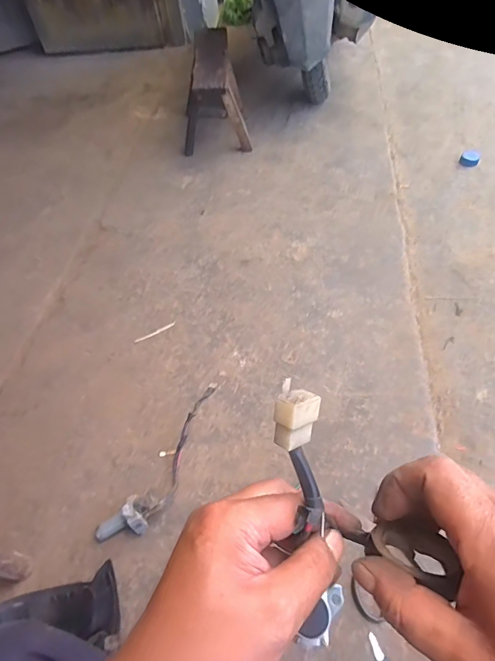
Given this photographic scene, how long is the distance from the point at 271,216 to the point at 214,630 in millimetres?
1188

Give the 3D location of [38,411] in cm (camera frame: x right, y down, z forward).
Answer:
(-46.1, 17.9, 91.1)

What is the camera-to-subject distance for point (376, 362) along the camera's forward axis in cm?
93.2

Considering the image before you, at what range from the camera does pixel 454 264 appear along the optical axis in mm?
1134

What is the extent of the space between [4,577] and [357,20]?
1.880 meters

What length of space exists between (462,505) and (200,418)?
0.701 meters

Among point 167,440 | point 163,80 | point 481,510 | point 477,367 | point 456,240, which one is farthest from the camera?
point 163,80

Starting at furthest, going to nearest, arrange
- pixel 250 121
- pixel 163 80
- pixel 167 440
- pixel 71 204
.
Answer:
pixel 163 80 > pixel 250 121 > pixel 71 204 > pixel 167 440

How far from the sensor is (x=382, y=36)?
228.7 cm

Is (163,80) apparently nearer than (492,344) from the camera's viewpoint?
No

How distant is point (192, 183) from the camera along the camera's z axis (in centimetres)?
143.3

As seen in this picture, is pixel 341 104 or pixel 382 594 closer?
pixel 382 594

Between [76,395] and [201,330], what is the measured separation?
0.319m

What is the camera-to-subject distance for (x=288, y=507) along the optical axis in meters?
0.234

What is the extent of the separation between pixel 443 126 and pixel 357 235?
800mm

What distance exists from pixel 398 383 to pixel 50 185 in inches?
52.35

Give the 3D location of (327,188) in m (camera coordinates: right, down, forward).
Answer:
(0.264, -0.466, 1.355)

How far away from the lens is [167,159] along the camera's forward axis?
157.1 centimetres

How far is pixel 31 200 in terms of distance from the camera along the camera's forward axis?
141.4cm

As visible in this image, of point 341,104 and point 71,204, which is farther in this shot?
point 341,104

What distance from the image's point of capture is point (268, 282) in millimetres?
1099

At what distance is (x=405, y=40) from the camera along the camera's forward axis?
2212 mm

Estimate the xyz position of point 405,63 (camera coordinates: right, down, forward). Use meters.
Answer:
(0.764, -1.290, 1.999)
